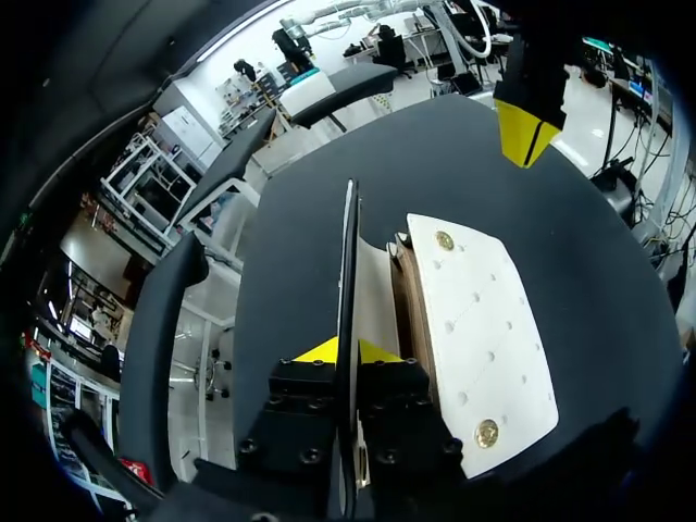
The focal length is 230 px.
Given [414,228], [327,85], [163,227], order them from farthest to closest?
[163,227], [327,85], [414,228]

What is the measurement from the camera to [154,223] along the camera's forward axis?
7.025ft

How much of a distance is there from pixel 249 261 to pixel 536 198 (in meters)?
0.570

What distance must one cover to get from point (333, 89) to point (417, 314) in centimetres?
146.4

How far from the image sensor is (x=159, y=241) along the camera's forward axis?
2035 millimetres

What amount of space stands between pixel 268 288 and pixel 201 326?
5.750 feet

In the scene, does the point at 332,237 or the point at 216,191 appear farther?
the point at 216,191

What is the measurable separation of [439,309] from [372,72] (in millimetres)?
1601

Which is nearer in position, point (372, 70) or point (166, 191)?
point (372, 70)

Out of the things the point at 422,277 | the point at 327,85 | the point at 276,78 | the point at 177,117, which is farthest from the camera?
the point at 276,78

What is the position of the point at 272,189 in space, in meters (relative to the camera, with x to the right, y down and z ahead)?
(-0.229, -0.210, 0.652)

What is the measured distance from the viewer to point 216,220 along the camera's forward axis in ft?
10.193

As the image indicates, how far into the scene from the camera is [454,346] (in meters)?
0.120

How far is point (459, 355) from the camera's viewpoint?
117 millimetres

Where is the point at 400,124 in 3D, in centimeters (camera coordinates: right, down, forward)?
(14.1, -35.8, 52.7)

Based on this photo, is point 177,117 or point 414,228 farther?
point 177,117

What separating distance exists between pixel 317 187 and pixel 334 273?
0.858ft

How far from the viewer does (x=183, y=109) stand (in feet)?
10.443

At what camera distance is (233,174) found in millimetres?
1156

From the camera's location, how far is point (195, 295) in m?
2.191

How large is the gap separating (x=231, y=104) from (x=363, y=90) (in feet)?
15.671

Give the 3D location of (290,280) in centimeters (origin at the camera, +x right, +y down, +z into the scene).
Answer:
(-9.9, 3.7, 39.3)

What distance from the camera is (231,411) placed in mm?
1131
